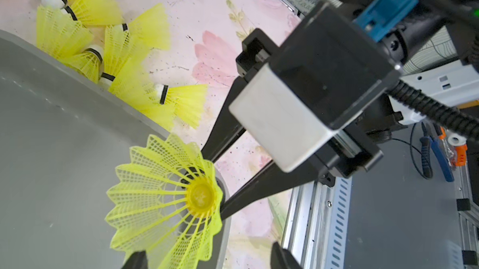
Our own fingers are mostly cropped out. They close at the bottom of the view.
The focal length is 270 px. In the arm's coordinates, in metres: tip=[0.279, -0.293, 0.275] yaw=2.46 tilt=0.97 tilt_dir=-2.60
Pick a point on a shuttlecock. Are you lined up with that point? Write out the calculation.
Shuttlecock: pixel (163, 216)
Spot straight below the gripper: (108, 249)
Gap right in the picture ≈ -0.001 m
Gap up in the picture ≈ 0.020 m
Picture right, in the arm's axes = (cos(yaw), sin(yaw)) = (cos(2.46), sin(2.46)) = (-0.777, 0.630)
Picture up, in the arm's axes = (-sin(yaw), cos(yaw)) = (-0.630, -0.777)
Move = gap right × picture right + gap up × picture up = -0.001 × (-0.777, 0.630) + 0.020 × (-0.630, -0.777) = (-0.012, -0.016) m
Target = tip + move = (0.279, -0.293) + (-0.012, -0.016) = (0.267, -0.309) m
Distance to move = √((-0.012)² + (-0.016)²) = 0.02000 m
Lined up (within 0.02 m)? 0.02000 ≥ 0.02, so no
